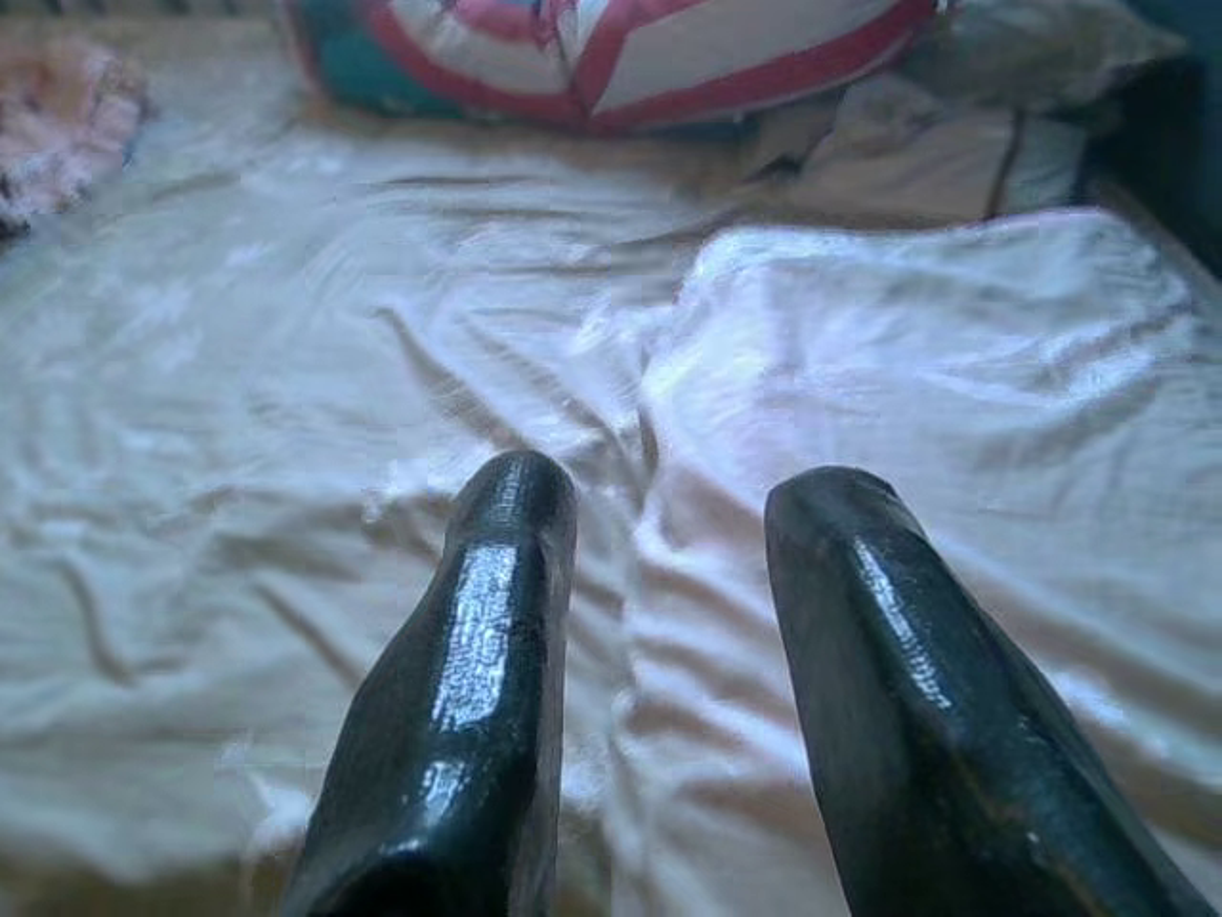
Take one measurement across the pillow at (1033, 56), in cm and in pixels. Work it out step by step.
True span: about 24.5 cm
Edges: (907, 56), (1175, 56)
Apparent span = 1175 - 907 = 268 px
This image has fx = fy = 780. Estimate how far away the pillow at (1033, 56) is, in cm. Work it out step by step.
Distance from the camera = focal length * true span / apparent span = 780 * 24.5 / 268 = 71.3 cm
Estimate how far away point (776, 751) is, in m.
0.295
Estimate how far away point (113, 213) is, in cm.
82.6
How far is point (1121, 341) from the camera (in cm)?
44.7
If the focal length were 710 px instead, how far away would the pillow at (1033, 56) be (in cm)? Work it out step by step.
Distance from the camera = focal length * true span / apparent span = 710 * 24.5 / 268 = 64.9 cm
